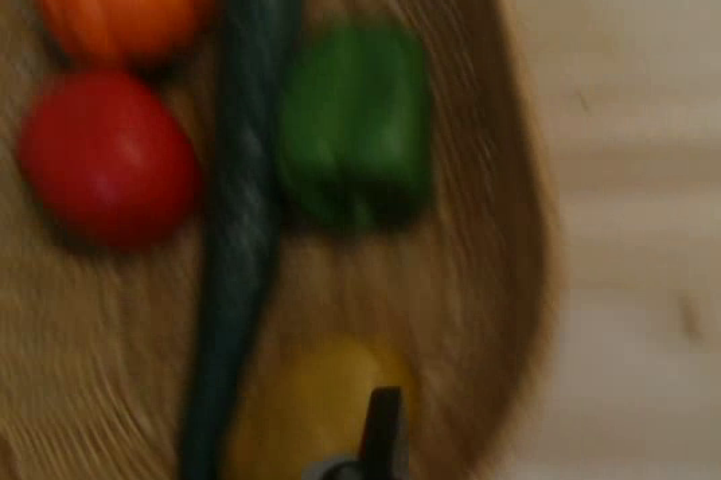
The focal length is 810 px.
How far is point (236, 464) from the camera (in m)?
0.35
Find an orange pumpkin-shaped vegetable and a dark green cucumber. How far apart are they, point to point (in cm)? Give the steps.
Orange pumpkin-shaped vegetable: pixel (121, 4), depth ≈ 36.9 cm
Dark green cucumber: pixel (261, 26), depth ≈ 36.3 cm
Gap across the image ≈ 6.5 cm
Depth gap = 36.9 − 36.3 = 0.6 cm
Distance = √(gap across the image² + depth gap²) = √(6.5² + 0.6²) = 6.5 cm
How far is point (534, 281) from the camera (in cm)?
34.4
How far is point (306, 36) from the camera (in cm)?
38.5
